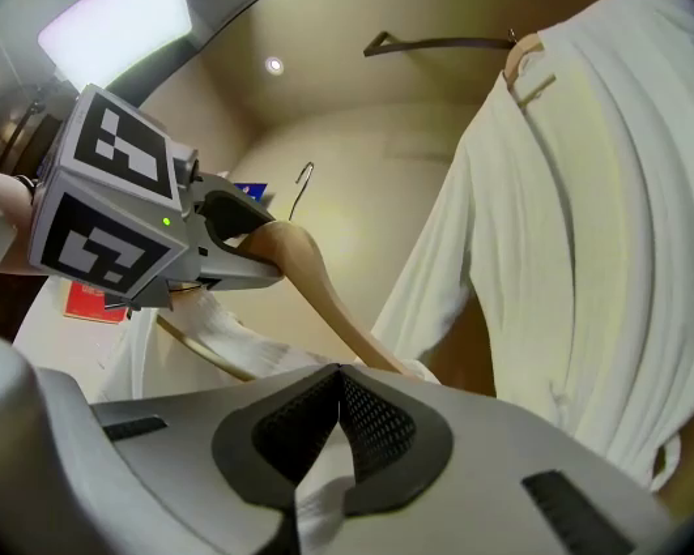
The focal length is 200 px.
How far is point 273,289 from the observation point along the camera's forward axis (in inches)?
21.85

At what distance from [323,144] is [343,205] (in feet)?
1.167

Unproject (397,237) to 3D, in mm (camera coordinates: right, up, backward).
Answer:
(124, 97, -466)

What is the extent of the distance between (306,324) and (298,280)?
335 millimetres

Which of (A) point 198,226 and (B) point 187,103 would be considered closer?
(A) point 198,226

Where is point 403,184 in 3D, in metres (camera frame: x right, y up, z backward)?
(0.157, 0.255, -0.502)

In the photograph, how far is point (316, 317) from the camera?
0.480 metres

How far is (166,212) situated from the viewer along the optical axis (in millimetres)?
68

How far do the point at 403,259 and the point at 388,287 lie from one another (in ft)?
0.246

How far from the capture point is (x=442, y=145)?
492 mm

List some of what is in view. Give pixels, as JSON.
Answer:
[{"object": "rail", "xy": [439, 43]}]

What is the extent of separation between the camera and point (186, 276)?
10.0 centimetres

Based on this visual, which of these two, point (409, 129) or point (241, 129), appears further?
point (241, 129)

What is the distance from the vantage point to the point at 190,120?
2.020 ft

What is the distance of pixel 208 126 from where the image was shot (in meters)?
0.701

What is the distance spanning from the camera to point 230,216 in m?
0.172

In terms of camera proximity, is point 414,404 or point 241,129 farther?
point 241,129

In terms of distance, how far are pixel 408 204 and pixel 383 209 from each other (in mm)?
67
